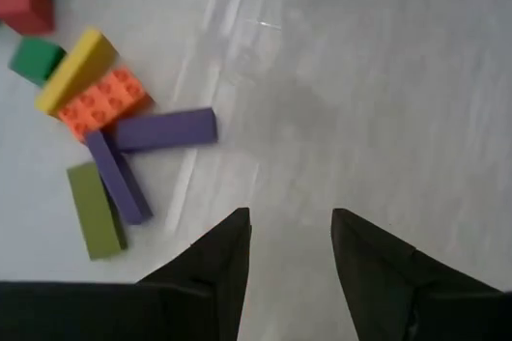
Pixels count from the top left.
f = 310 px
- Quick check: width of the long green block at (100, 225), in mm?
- about 26 millimeters
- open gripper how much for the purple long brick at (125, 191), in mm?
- about 22 millimeters
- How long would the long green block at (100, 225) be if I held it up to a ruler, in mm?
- about 73 millimeters
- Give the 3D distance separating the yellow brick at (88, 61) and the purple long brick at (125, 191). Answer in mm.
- about 109 millimeters
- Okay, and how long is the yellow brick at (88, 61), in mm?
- about 74 millimeters
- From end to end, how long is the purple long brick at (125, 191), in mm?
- about 78 millimeters
